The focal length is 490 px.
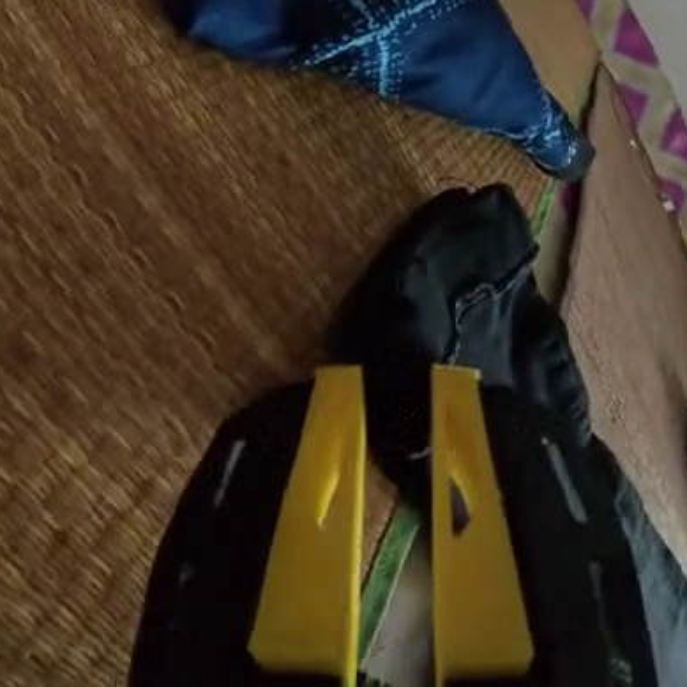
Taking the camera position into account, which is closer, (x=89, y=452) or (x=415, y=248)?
(x=89, y=452)

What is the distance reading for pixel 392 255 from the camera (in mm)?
278

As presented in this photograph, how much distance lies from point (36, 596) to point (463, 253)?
275 mm

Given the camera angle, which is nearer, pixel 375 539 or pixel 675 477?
pixel 375 539

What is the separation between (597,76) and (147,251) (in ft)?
5.790

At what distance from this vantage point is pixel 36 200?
0.158 m

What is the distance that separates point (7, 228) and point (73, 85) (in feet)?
0.233

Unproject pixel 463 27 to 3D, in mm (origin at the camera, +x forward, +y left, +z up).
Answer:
(279, -71, 204)

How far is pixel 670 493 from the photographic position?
2.358 feet

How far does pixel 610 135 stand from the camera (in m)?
1.185

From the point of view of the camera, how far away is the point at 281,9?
232 mm

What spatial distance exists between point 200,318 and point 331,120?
0.531ft

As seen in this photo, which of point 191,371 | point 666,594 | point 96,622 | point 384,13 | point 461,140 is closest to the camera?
point 96,622

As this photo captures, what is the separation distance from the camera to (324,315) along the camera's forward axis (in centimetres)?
24.2

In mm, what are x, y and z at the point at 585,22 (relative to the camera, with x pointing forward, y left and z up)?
(1678, -962, 1361)

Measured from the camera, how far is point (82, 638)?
130mm

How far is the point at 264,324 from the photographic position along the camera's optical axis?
8.52 inches

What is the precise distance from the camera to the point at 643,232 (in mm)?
1137

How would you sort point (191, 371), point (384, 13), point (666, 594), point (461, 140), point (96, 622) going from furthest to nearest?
1. point (666, 594)
2. point (461, 140)
3. point (384, 13)
4. point (191, 371)
5. point (96, 622)

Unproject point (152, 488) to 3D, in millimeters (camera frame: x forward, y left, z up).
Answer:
(163, 67, -49)

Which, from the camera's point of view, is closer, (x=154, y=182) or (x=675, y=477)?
(x=154, y=182)

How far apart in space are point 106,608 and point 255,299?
135 millimetres

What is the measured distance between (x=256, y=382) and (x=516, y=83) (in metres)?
0.287
